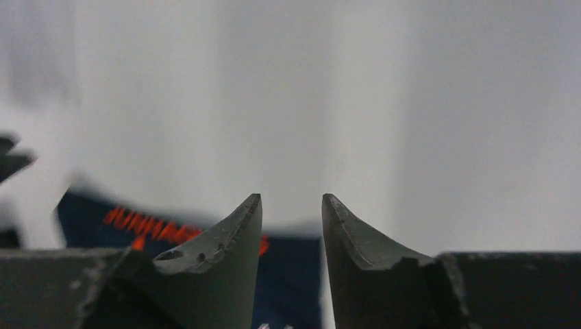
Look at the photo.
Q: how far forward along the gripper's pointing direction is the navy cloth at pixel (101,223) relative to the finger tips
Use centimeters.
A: about 8.2 cm
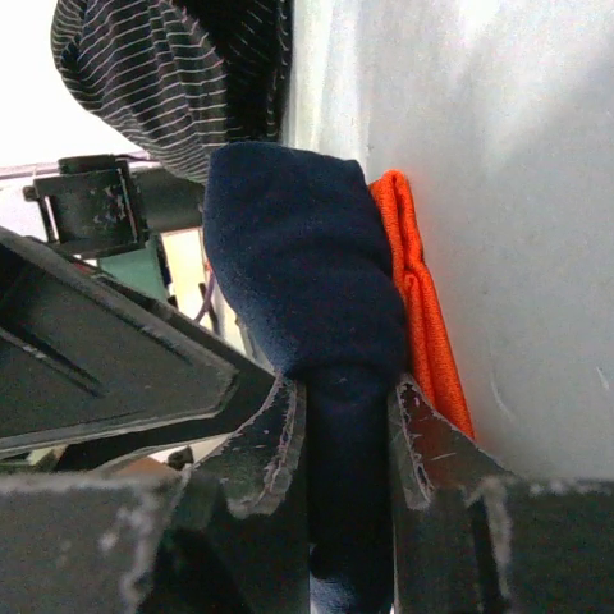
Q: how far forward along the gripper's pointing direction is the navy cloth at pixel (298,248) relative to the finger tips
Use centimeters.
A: about 0.7 cm
